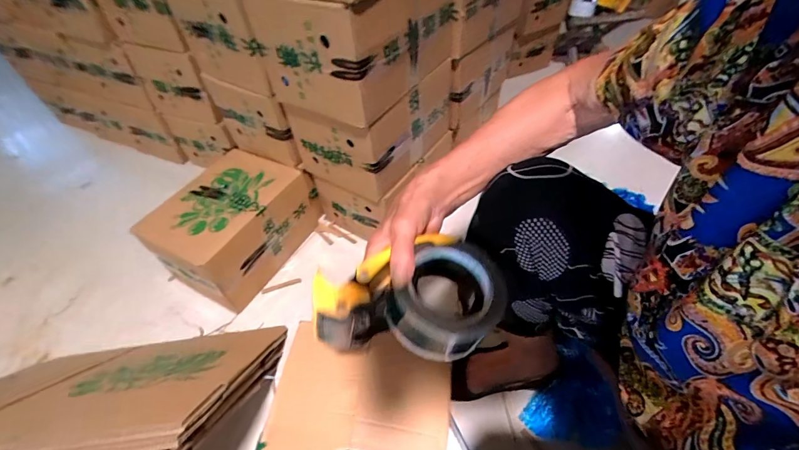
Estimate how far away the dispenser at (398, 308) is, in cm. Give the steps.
Endpoints: (312, 297), (507, 297)
Physical size ≈ 18.4 cm
Size in the image = 507 − 312 = 195 px
Focal length ≈ 350 px
Depth = focal length × physical size ÷ size in the image = 350 × 18.4 ÷ 195 = 33.0 cm
